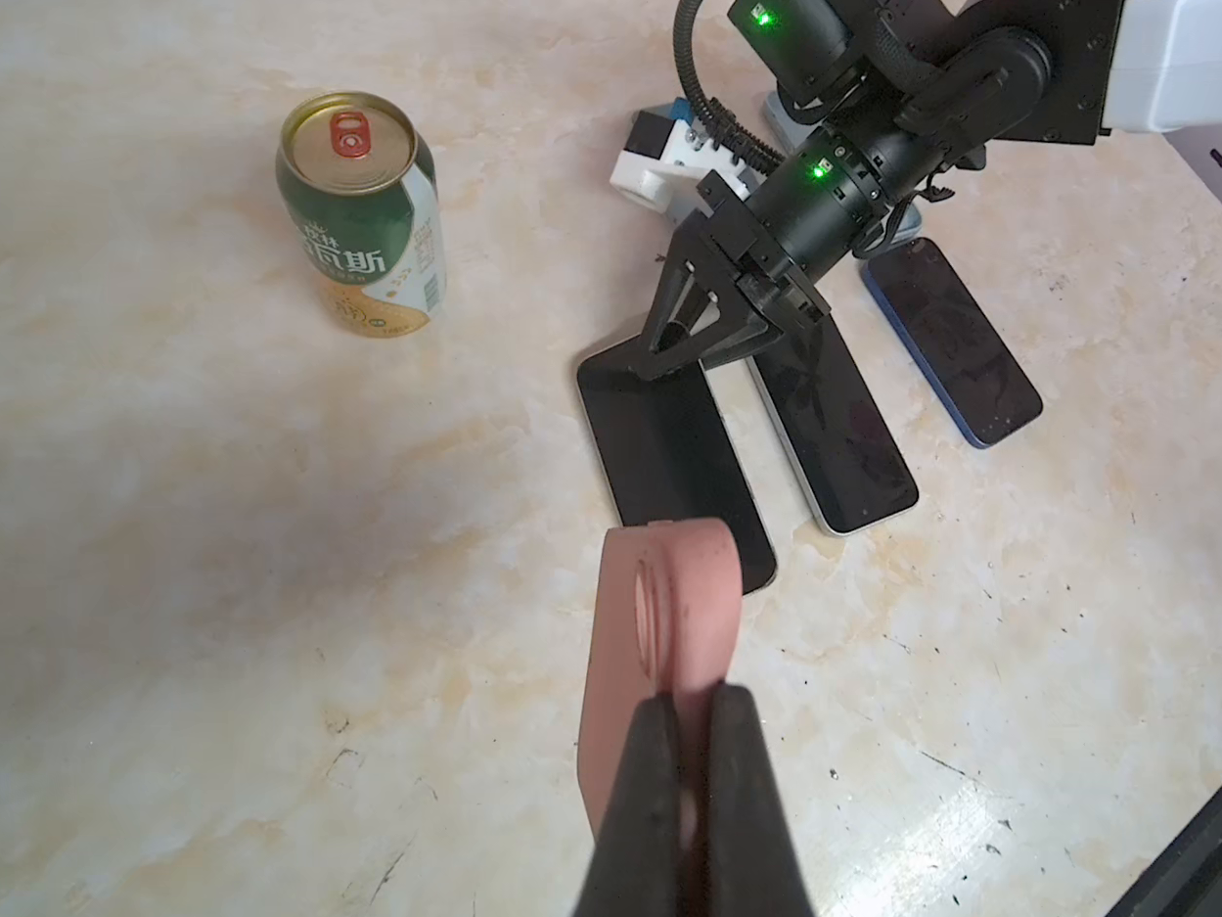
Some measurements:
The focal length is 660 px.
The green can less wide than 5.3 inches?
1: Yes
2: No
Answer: 1
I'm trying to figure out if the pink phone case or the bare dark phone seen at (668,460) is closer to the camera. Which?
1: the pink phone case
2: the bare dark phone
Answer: 1
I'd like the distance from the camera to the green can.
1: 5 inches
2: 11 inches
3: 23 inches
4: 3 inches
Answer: 2
